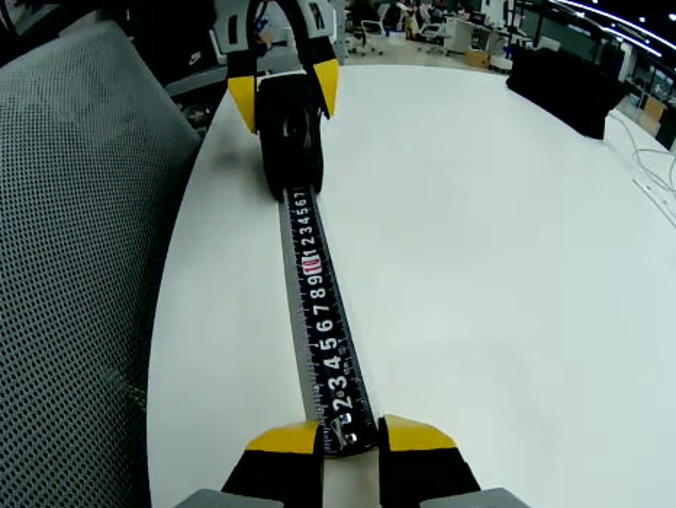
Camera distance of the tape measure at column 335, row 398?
Roughly 0.128 metres.
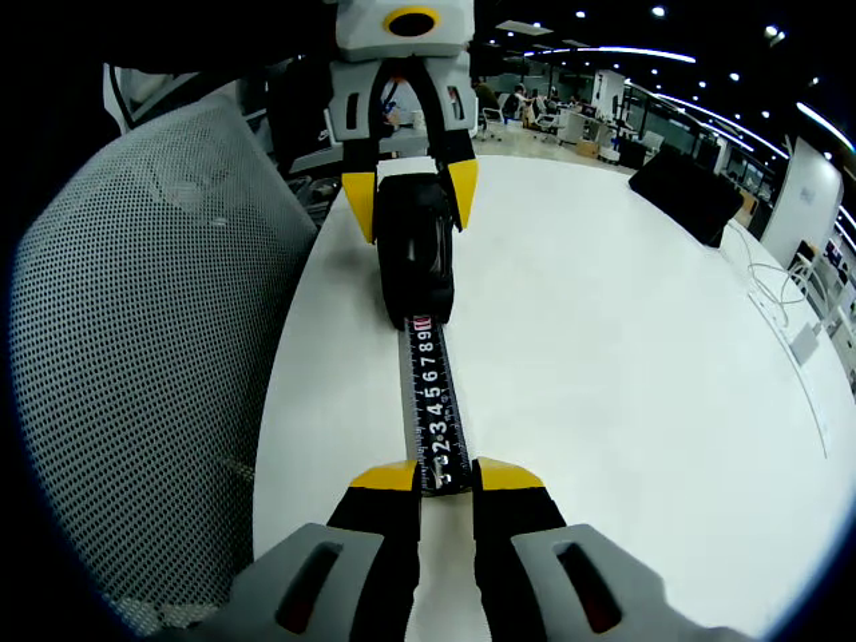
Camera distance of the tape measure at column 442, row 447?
Roughly 0.126 metres.
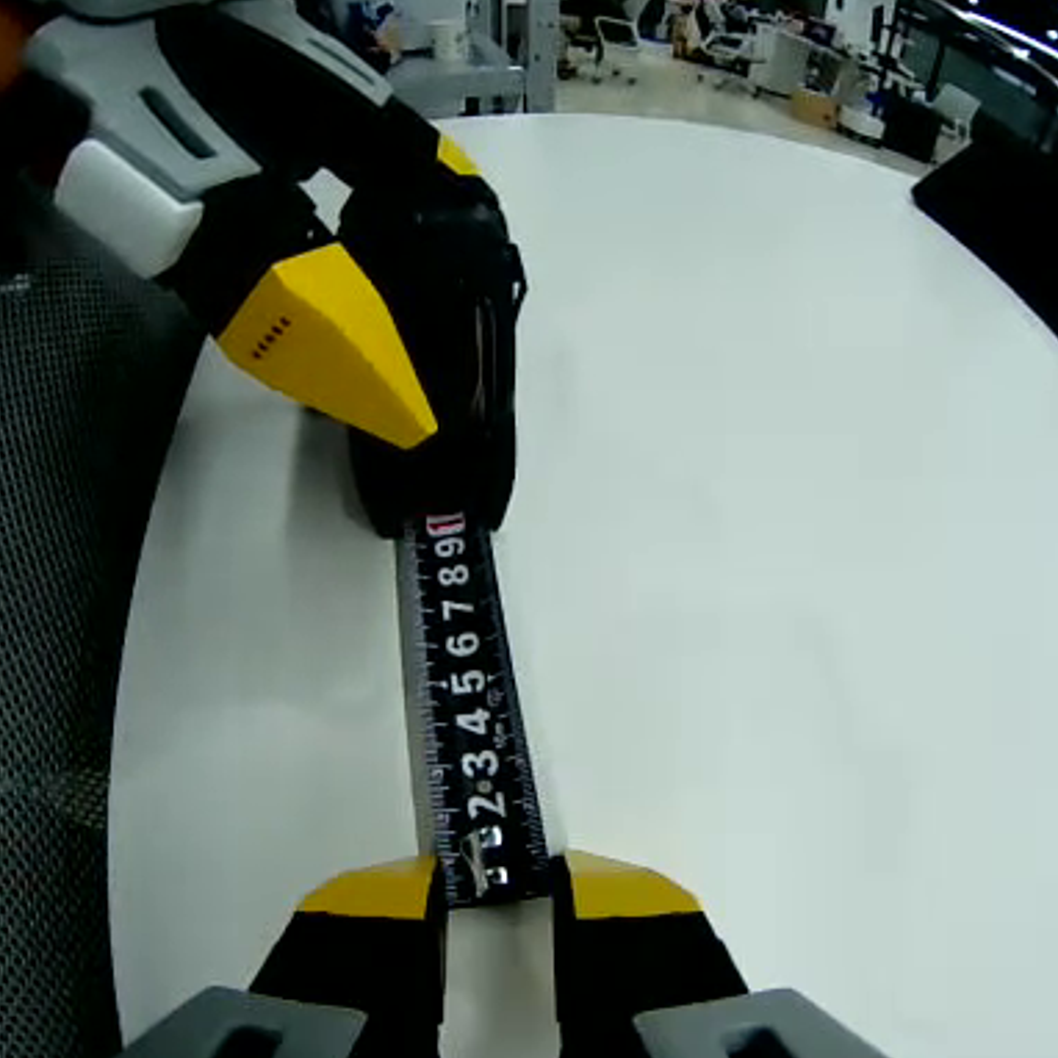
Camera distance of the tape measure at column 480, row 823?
Roughly 0.119 metres.
